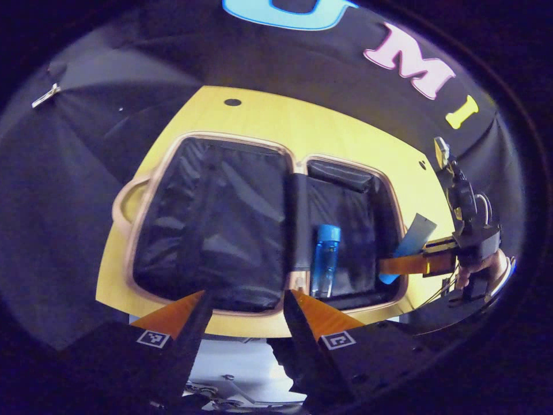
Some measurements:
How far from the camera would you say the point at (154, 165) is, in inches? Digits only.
12.7
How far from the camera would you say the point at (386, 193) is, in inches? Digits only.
14.2
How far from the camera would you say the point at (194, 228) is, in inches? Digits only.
9.4
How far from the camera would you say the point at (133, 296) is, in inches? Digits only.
7.6
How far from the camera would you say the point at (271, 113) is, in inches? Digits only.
20.1
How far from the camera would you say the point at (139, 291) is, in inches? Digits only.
6.1
